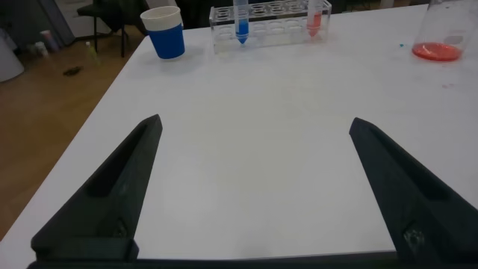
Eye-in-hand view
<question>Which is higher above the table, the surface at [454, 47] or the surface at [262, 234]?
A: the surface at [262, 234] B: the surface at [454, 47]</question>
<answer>B</answer>
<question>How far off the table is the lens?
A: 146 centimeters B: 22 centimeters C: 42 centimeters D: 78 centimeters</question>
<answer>B</answer>
